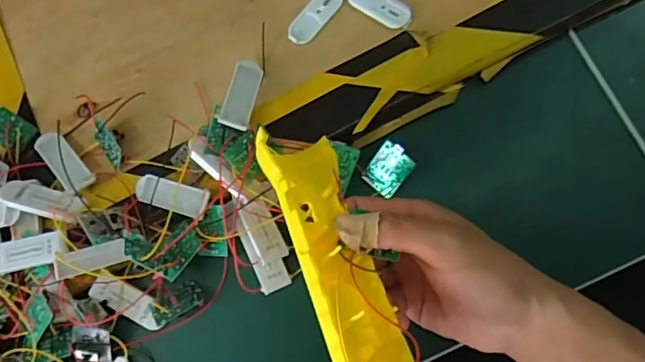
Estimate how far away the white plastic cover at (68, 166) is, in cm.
37.8
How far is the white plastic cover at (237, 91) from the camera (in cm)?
36.4
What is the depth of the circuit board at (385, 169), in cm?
35.9
